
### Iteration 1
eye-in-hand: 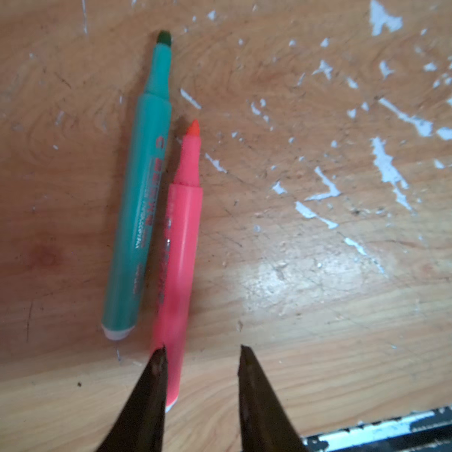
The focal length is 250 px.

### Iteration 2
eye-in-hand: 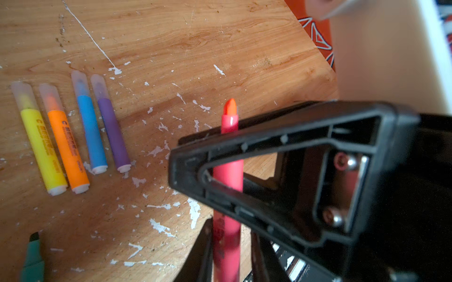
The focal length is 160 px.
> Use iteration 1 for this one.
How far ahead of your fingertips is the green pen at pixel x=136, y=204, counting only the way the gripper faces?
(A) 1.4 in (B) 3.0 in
(A)
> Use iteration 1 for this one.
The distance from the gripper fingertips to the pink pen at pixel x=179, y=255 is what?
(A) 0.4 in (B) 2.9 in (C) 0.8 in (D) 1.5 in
(D)
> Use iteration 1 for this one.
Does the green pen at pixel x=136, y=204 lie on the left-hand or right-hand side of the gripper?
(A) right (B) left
(B)
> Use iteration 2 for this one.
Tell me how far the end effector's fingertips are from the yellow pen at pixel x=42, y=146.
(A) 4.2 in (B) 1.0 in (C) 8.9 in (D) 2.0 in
(C)
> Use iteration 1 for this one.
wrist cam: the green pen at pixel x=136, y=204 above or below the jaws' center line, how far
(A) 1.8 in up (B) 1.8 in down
(A)
